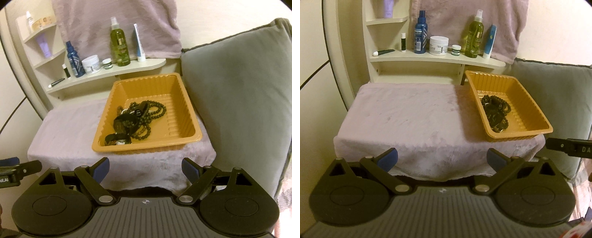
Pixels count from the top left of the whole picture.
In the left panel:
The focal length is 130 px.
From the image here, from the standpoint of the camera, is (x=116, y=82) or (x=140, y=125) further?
(x=116, y=82)

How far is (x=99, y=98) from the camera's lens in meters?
0.51

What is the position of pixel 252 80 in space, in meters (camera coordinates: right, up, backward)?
(0.194, 0.085, -0.183)

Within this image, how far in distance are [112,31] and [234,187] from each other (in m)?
0.47

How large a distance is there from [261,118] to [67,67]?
66.2 cm

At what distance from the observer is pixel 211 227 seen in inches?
1.42

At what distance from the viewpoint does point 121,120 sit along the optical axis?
1.070 feet

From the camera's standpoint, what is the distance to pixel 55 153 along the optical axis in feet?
1.13

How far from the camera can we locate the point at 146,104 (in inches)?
15.43

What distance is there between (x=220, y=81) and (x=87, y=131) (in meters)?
0.38

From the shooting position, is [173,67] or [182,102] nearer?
[182,102]

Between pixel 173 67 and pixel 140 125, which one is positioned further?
pixel 173 67

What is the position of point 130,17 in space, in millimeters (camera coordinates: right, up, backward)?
(-52, 355, -340)

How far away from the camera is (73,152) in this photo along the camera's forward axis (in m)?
0.34

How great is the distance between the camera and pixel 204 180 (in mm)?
72

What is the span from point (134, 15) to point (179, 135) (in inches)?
15.77

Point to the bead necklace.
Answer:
[146, 117]

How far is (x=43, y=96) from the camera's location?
581mm

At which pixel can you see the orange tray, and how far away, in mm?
[190,117], 273 mm
